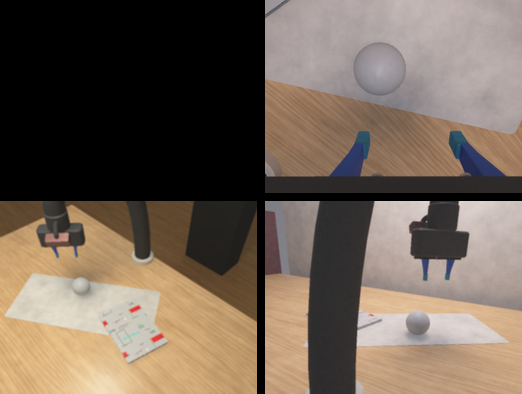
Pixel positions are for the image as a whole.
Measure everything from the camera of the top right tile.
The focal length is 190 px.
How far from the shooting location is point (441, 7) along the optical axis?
0.24 m

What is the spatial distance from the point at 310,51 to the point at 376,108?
127 mm

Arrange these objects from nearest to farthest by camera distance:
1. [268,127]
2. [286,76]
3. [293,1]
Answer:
[293,1], [286,76], [268,127]

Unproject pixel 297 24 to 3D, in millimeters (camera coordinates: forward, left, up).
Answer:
(252, 130, 98)

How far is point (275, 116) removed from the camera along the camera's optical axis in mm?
301

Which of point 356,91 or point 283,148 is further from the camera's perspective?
point 283,148

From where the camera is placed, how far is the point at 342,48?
0.858 ft

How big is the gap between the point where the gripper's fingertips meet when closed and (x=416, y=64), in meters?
0.16

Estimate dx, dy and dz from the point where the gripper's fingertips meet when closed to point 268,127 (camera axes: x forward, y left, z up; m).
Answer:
(0.177, 0.219, -0.023)

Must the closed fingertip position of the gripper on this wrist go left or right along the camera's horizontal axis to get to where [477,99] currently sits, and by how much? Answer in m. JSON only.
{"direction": "right", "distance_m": 0.118}

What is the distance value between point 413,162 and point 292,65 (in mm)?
250

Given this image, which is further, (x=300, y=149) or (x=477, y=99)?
(x=300, y=149)

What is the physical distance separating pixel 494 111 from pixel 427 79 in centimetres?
12.0

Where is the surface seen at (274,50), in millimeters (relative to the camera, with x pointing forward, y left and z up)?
(264, 170, 65)

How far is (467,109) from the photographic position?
290 millimetres

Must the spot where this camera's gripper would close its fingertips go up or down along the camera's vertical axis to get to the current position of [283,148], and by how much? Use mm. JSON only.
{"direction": "down", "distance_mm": 61}

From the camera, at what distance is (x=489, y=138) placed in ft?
1.01

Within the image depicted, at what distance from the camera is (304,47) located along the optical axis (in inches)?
10.30

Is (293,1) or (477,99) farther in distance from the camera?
(477,99)

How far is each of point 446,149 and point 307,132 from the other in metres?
0.24

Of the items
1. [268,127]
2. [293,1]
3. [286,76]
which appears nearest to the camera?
[293,1]

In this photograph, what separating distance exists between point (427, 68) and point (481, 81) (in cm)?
8.3

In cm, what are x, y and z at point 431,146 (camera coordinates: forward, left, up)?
(31.6, -6.5, -8.6)

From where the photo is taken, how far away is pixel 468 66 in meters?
0.27

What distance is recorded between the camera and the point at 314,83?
0.916 feet

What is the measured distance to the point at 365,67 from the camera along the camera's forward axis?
0.21 metres

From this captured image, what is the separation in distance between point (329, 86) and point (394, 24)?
13.2cm
